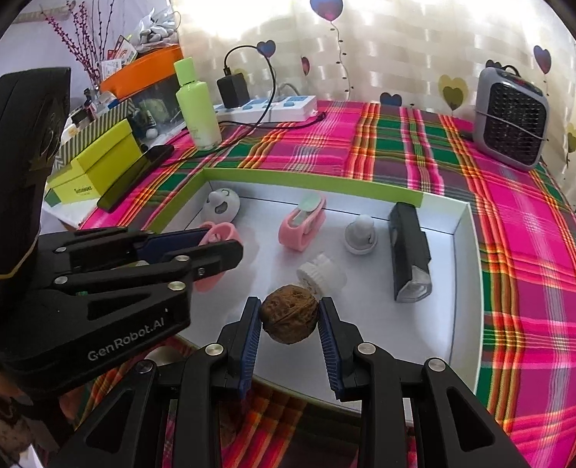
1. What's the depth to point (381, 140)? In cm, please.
27.4 centimetres
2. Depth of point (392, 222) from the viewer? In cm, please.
15.8 centimetres
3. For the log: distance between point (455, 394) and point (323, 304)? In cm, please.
7.2 centimetres
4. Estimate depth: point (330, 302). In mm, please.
106 millimetres
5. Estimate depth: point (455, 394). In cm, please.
4.6 centimetres
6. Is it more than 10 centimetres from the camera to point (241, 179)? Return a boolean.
true
